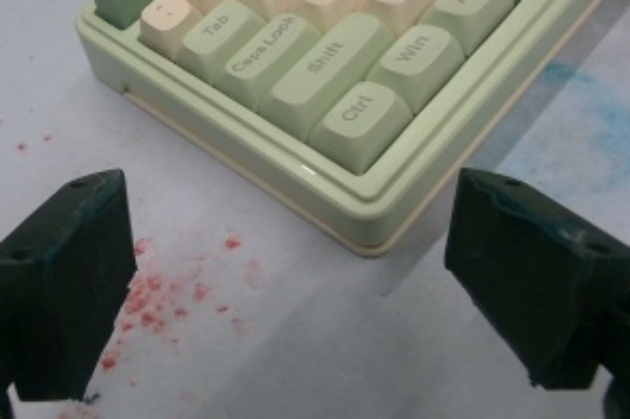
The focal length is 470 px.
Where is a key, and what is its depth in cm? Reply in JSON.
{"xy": [362, 123], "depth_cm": 11.5}
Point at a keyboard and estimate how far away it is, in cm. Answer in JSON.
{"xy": [340, 78], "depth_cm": 12.5}
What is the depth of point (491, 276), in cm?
9.2
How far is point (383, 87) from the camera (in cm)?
11.9
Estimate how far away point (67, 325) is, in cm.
7.7
